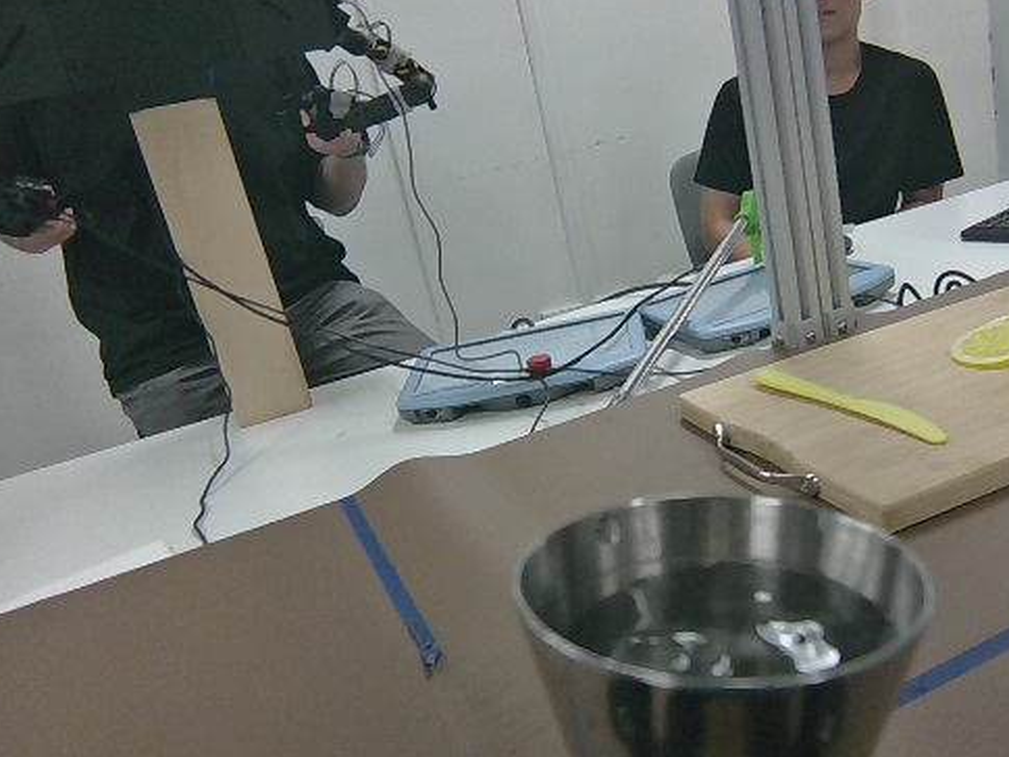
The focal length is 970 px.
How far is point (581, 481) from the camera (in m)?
0.635
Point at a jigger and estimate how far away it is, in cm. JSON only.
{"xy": [722, 641], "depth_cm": 14.9}
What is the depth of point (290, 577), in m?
0.583
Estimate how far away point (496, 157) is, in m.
2.622
